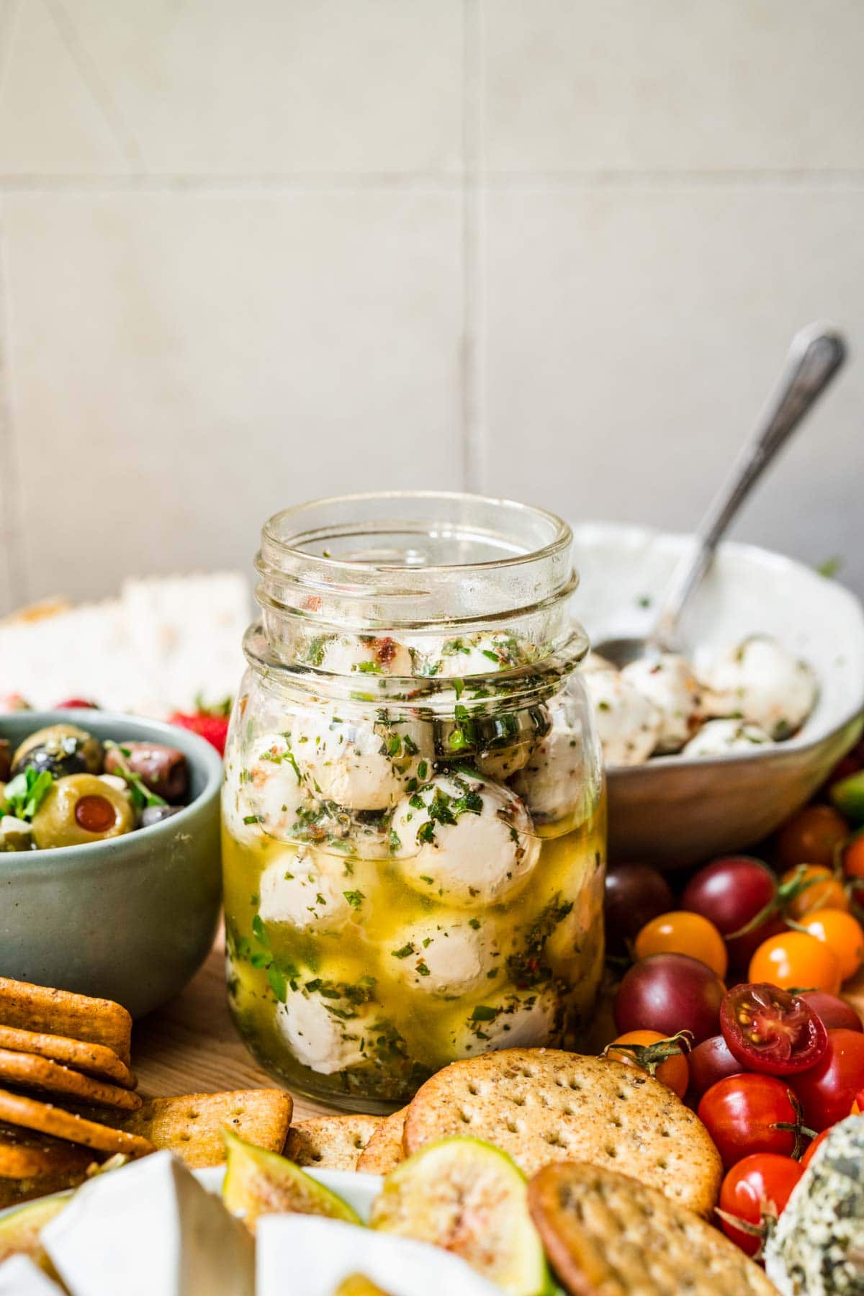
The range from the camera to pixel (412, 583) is 36.2 cm.
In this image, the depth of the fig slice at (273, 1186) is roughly 31.2 cm.
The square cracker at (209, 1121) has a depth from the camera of 36.2 cm.
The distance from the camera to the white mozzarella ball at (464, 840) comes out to 35.3 cm.
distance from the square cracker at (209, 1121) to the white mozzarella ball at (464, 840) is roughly 7.7 cm
